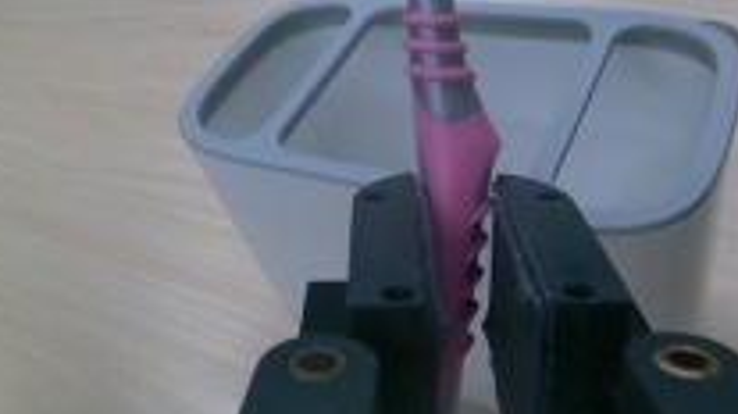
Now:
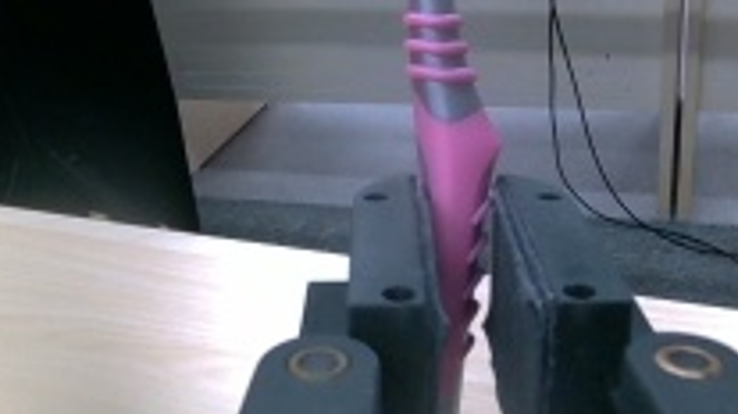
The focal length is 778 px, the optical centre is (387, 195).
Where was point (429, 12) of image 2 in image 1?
moved
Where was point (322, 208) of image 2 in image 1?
out of view
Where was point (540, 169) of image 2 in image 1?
out of view
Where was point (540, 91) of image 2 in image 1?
out of view
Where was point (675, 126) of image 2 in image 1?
out of view
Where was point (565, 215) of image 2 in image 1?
on the gripper
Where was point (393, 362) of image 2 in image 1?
on the gripper
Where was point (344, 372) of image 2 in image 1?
on the gripper
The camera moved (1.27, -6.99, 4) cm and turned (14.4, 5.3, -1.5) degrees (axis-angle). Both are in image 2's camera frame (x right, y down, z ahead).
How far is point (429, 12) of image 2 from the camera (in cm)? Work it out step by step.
Same point in image 1: it moved, so can't triangulate
Estimated depth ≈ 9.6 cm
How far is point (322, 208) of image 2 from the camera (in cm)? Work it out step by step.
Same point in image 1: out of view, so can't triangulate
Estimated depth ≈ 181.4 cm
